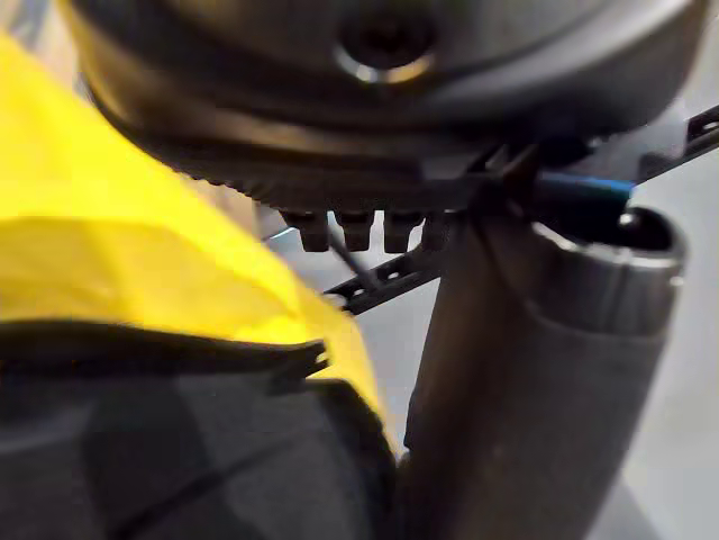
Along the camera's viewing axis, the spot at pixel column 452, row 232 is 7.0 centimetres out.
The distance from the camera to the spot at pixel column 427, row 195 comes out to 6.5 centimetres.
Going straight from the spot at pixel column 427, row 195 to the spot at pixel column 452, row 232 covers 1.0 centimetres.
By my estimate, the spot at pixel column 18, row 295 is 10.1 centimetres from the camera.
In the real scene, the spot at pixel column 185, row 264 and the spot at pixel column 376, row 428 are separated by 11.2 centimetres, point to point.
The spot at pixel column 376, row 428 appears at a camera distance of 11.9 centimetres.
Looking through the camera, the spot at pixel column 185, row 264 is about 15.4 centimetres away.
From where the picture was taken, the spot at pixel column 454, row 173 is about 5.8 centimetres away.
